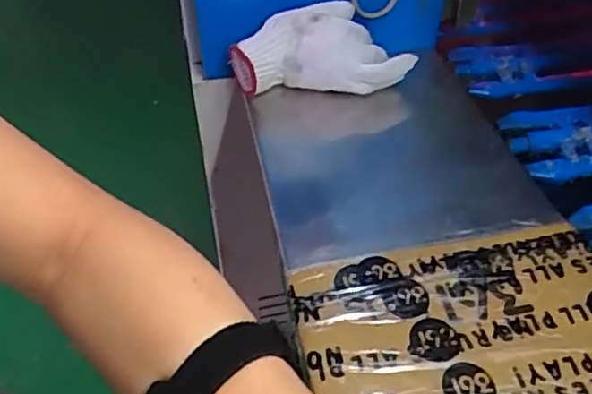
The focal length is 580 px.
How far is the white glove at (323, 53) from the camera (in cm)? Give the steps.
Edge pixels: (229, 59), (418, 57)
Real span ≈ 20.5 cm
Span in pixels = √((418 - 229)² + (59 - 57)²) = 189 px
Depth = focal length × real span / span in pixels = 580 × 20.5 / 189 = 62.9 cm
